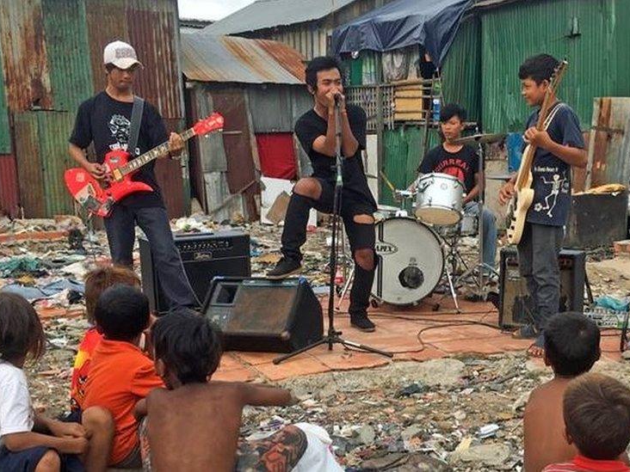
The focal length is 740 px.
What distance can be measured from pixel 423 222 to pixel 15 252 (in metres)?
7.02

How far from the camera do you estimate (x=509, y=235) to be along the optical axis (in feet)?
17.0

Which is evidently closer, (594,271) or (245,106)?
(594,271)

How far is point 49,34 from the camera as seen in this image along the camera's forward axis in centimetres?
1417

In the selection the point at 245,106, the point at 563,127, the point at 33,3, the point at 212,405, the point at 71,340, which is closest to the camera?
the point at 212,405

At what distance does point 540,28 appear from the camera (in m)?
13.1

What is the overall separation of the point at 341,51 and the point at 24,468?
1529cm

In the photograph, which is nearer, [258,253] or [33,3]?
[258,253]

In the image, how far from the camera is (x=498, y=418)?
13.3ft

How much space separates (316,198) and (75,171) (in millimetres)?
2322

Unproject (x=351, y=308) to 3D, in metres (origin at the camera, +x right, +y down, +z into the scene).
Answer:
(0.28, 0.56, 5.70)

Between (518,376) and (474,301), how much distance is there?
2.29m

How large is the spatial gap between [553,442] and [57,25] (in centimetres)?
1385

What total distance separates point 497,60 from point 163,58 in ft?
22.4

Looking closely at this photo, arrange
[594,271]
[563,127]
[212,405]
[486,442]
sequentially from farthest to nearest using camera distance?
[594,271] > [563,127] > [486,442] > [212,405]

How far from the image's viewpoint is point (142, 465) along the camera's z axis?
2.84 meters

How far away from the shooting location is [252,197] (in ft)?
55.7

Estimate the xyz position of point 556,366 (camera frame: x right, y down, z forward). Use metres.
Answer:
(0.95, 0.51, 2.87)

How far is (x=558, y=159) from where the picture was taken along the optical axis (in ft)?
16.1

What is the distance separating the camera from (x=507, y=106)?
14.0 m

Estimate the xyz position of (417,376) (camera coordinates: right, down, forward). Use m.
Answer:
(0.66, 0.90, 4.69)

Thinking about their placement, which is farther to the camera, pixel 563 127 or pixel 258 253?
pixel 258 253

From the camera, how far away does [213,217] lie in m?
16.2
